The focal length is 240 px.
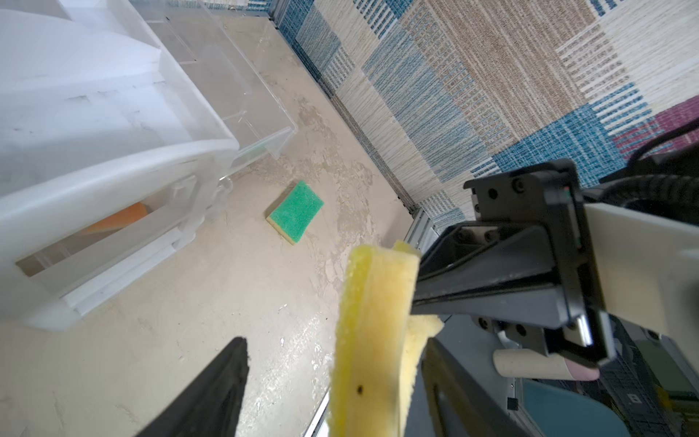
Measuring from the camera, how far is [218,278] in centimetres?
36.9

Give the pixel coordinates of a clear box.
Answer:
(235,94)

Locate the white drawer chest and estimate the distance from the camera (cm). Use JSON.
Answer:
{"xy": [114, 170], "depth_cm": 12.0}

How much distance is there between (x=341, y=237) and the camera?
548 millimetres

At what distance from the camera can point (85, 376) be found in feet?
0.852

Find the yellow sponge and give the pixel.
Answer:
(374,321)

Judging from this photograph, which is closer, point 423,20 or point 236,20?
point 423,20

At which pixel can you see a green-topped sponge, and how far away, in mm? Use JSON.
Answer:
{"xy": [294, 209], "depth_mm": 477}

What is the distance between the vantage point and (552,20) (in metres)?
0.470

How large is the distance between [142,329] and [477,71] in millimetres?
763

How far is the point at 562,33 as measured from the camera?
1.548ft

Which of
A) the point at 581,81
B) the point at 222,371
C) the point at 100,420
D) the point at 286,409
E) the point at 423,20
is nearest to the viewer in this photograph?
the point at 222,371

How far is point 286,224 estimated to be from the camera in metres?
0.454

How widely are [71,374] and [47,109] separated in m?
0.260

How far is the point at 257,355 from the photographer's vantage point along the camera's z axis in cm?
36.2

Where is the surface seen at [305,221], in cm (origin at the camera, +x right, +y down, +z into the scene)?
(-6.4, 1.8, 48.1)

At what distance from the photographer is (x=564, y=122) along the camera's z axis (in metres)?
0.532

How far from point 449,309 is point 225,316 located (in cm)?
33.3

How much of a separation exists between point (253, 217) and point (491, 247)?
1.270 feet

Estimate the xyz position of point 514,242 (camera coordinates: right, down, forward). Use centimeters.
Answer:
(9.1, 1.5, 12.5)

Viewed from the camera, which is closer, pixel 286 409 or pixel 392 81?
pixel 286 409
